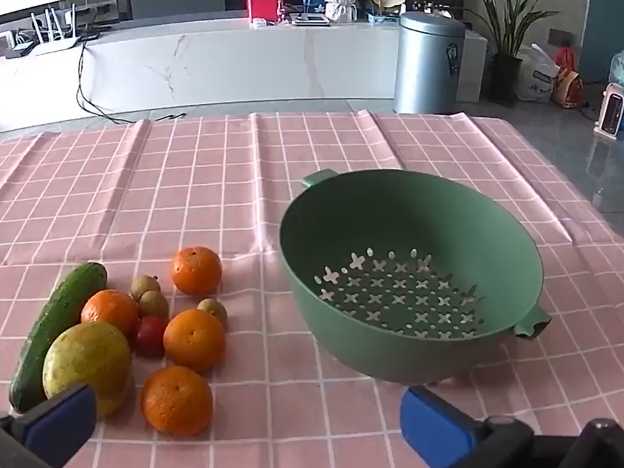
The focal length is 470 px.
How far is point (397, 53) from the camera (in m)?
1.70
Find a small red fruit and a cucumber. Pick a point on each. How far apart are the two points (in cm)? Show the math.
Small red fruit: pixel (149, 345), depth ~ 34.8 cm
Cucumber: pixel (62, 311), depth ~ 35.0 cm
Offset in the image plane ~ 7.6 cm
Depth offset = 35.0 - 34.8 = 0.2 cm
Total distance = sqrt(offset in the image plane**2 + depth offset**2) = sqrt(7.6**2 + 0.2**2) = 7.6 cm
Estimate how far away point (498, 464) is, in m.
0.07
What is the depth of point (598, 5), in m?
1.67
